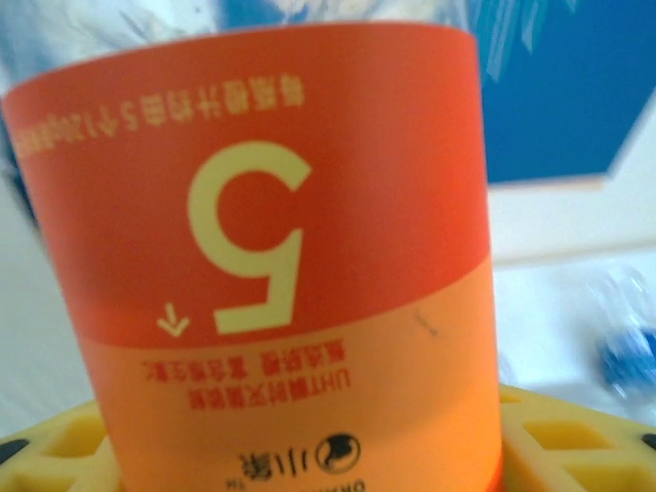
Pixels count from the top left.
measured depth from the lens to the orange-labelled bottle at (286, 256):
4.6 cm.
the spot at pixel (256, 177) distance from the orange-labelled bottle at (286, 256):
0.9 cm.
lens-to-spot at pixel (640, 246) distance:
56.0 cm.
